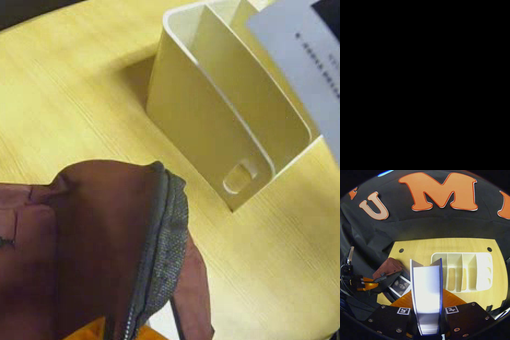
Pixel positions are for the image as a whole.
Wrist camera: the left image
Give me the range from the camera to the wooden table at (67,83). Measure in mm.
Roughly 540 millimetres
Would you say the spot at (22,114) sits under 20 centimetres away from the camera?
Nope
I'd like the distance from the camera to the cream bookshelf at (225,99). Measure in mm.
Roughly 383 millimetres
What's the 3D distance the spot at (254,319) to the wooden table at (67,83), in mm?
Roughly 493 millimetres
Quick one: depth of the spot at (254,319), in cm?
Roughly 42.1 centimetres
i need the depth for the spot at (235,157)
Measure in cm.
Roughly 42.6 centimetres
